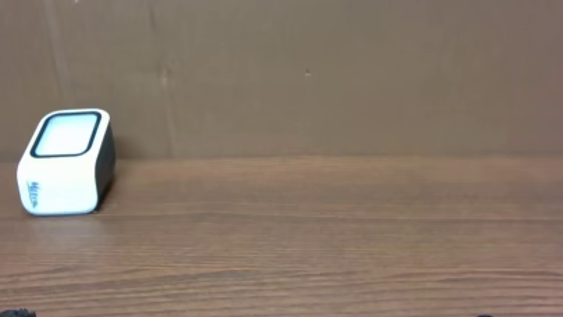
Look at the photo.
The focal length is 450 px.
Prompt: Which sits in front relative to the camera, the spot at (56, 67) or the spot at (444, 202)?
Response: The nearer one is the spot at (444, 202).

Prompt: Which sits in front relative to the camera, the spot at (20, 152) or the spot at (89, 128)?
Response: The nearer one is the spot at (89, 128).

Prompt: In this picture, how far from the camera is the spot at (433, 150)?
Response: 63.2 centimetres from the camera.

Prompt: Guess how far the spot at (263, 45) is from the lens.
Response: That's 58.3 centimetres.

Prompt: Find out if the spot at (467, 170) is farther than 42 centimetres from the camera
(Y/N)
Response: Y

